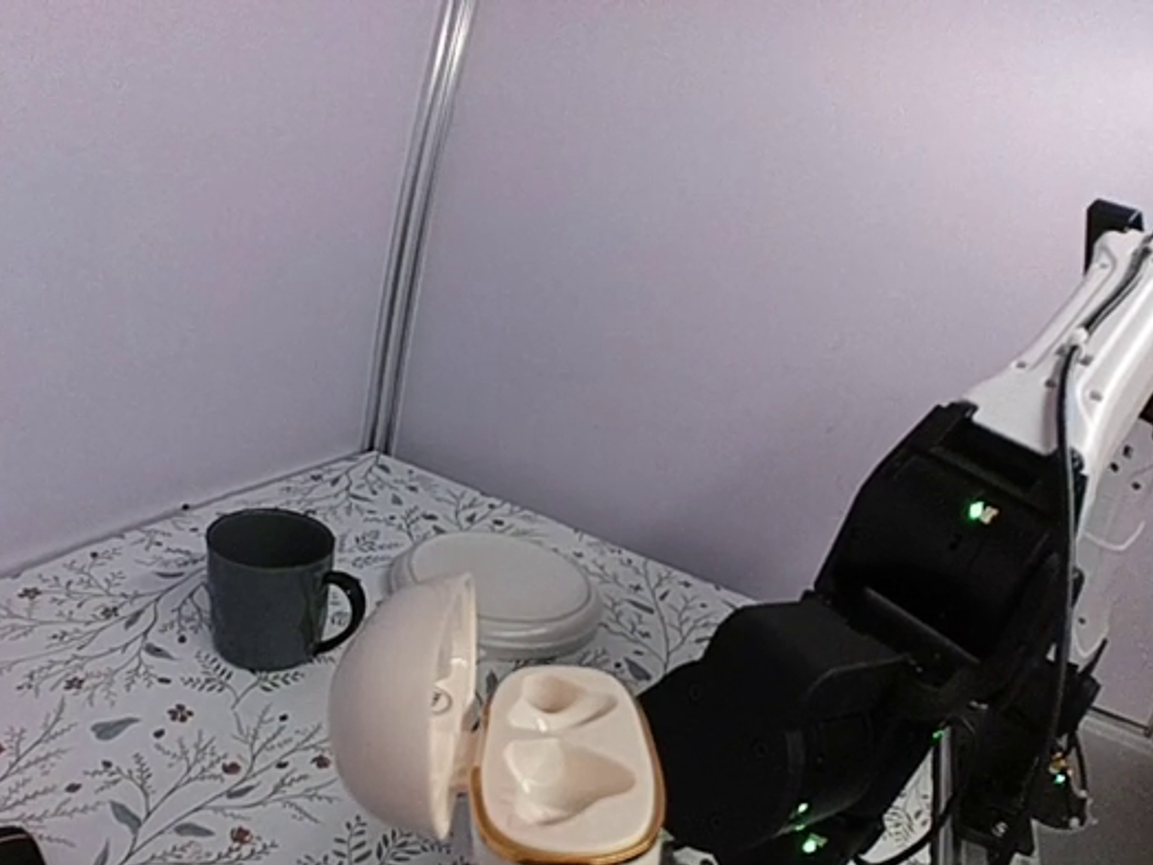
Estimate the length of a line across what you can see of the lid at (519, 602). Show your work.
Actual size ≈ 17.6 cm
Edge pixels: (409, 548), (590, 638)
Size in pixels = √((590 - 409)² + (638 - 548)²) = 202 px
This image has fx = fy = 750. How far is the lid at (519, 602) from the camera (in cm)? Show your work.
Distance = focal length × actual size / size in pixels = 750 × 17.6 / 202 = 65.3 cm
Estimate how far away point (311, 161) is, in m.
0.688
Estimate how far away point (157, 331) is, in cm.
60.0
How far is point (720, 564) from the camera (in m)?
0.815
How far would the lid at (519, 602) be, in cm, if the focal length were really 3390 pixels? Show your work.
Distance = focal length × actual size / size in pixels = 3390 × 17.6 / 202 = 295.4 cm
